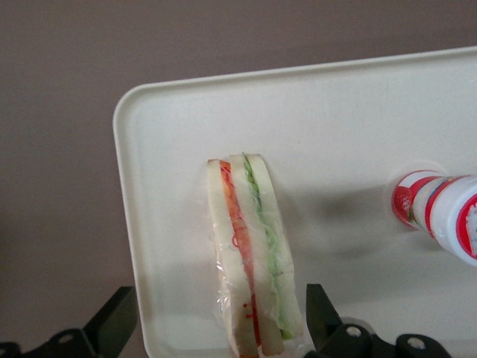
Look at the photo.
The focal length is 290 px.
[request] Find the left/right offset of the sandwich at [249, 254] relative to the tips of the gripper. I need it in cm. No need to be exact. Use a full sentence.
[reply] The sideways correction needed to align the end effector with the sandwich at [249, 254] is 2 centimetres right.
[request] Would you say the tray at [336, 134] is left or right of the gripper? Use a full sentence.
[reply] For alignment with the tray at [336, 134], the direction of travel is right.
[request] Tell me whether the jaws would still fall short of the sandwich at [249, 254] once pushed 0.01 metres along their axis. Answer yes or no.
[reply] Yes.
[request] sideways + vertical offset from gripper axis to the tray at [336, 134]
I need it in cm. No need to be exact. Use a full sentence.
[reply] The in-plane displacement from the gripper axis to the tray at [336, 134] amounts to 9 centimetres right and 8 centimetres up.
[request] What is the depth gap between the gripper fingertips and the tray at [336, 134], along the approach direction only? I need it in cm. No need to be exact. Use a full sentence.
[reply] Along the tool axis, the tray at [336, 134] sits beyond the tool tip by 9 centimetres.
